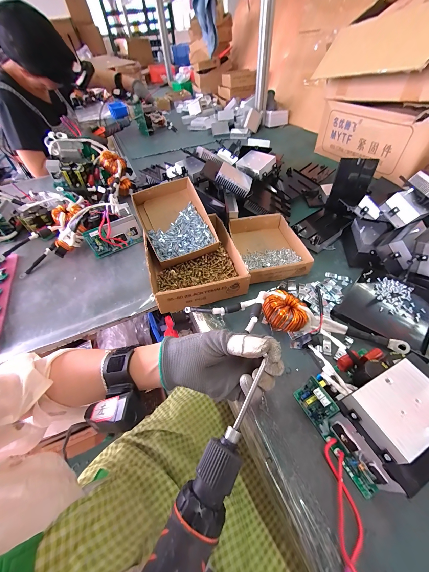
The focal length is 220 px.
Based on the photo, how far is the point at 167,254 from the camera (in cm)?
46.1

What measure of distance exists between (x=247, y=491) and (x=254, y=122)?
124.8 centimetres

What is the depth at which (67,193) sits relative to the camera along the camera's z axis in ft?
2.074

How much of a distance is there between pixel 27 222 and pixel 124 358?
57.3 cm

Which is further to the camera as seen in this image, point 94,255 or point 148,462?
point 94,255

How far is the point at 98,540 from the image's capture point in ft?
0.686

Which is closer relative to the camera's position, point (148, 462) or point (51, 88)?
point (148, 462)

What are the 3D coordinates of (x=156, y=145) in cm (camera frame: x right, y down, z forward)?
(-30.4, -74.0, 116.6)

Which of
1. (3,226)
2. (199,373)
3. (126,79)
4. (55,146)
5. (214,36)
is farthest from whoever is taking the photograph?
(214,36)

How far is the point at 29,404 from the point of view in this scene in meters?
0.239

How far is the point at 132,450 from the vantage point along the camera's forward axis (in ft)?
1.230

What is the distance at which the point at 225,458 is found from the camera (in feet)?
0.571

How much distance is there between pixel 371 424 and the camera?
0.215 metres

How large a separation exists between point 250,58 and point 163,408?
2077mm

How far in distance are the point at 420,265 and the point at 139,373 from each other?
51.6 cm

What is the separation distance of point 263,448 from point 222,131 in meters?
1.210

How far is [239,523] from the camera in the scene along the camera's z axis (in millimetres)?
320

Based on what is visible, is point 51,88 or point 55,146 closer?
point 55,146

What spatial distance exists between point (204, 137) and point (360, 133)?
663mm

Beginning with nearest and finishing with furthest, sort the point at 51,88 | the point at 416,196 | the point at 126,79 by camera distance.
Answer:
the point at 416,196 → the point at 51,88 → the point at 126,79

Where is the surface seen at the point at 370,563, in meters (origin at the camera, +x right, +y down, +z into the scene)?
(0.149, 0.265, 0.212)

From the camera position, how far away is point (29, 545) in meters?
0.161

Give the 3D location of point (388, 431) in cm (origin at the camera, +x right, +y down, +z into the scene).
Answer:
(15.9, 13.3, 20.3)
